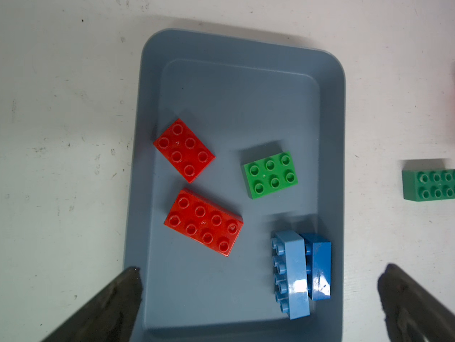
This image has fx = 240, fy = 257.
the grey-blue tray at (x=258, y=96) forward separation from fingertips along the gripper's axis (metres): 0.187
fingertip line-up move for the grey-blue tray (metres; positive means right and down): [-0.005, -0.011]
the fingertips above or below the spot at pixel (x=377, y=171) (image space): below
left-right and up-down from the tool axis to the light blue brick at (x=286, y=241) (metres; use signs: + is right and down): [0.022, 0.087]
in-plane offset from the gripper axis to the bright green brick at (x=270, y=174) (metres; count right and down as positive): [0.007, 0.043]
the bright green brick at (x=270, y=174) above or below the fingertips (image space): above
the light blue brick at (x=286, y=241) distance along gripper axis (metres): 0.094
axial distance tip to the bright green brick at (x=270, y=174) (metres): 0.129
